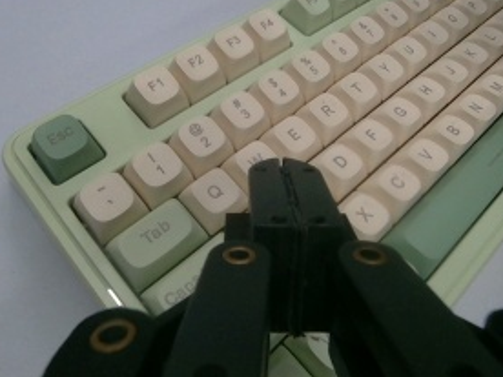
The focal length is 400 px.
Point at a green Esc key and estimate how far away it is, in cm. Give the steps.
Pixel: (66, 146)
Edges: (49, 122), (80, 171)
Size in the image = √((80 − 49)² + (171 − 122)²) = 58 px
Real size ≈ 1.9 cm
Depth = focal length × real size ÷ size in the image = 400 × 1.9 ÷ 58 = 13.1 cm
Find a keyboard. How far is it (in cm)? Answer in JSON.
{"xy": [407, 77], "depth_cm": 17.4}
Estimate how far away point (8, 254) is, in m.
0.147
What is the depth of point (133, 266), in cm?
11.5
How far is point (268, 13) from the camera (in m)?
0.171
